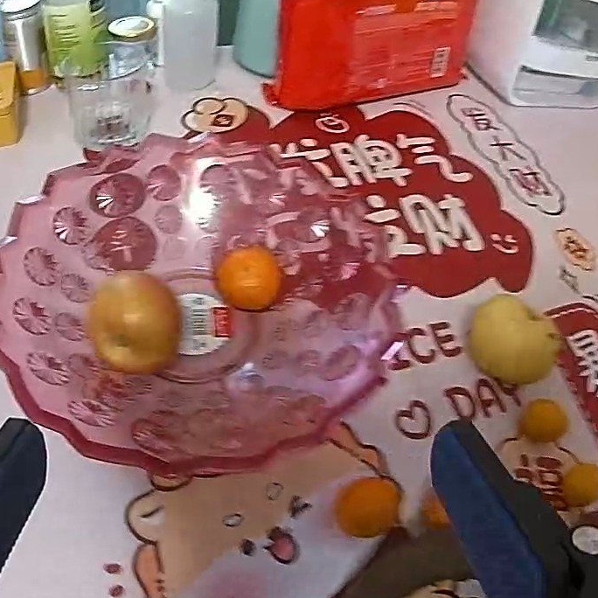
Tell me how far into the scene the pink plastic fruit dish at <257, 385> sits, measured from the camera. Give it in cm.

35.3 centimeters.

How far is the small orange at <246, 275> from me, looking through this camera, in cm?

That's 38.0 centimeters.

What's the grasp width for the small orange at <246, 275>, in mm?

48 millimeters, roughly.

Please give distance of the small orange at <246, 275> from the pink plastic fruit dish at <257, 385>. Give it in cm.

I get 7.8 centimeters.

